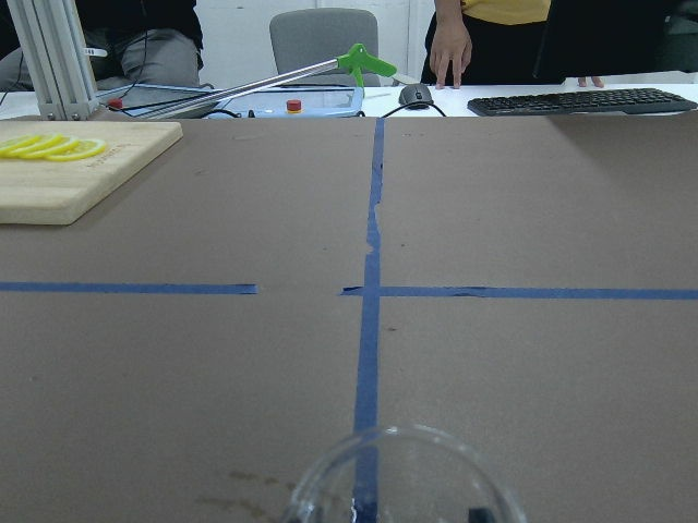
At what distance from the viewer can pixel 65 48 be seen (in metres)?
0.60

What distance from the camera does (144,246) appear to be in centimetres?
36.4

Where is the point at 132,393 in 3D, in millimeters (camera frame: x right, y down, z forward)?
(-103, 63, 238)

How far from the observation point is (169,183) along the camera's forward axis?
46.9cm

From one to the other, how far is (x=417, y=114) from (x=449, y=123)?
0.47 meters

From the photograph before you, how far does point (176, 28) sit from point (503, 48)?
3.269 ft

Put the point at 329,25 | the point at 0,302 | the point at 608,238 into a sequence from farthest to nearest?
1. the point at 329,25
2. the point at 608,238
3. the point at 0,302

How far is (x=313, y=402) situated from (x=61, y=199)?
28.9 centimetres

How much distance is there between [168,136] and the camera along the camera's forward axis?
1.821 feet

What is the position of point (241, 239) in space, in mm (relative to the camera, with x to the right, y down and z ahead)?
(-80, -15, 372)

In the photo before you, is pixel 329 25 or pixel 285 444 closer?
pixel 285 444

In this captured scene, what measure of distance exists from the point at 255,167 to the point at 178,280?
20.7 centimetres

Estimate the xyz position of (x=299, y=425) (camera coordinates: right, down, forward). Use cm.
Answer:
(-2.2, 7.2, 22.0)

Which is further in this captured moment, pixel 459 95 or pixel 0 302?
pixel 459 95

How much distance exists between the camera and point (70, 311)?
0.30 metres

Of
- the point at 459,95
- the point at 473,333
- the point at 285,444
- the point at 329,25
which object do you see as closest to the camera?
the point at 285,444

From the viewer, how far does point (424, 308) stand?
0.29 metres

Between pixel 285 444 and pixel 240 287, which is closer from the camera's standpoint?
pixel 285 444

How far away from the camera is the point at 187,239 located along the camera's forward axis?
373mm

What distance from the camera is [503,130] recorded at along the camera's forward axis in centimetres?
59.7

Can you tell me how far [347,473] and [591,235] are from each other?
265mm

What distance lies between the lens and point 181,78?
4.599ft

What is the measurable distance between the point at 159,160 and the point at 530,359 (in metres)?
0.43
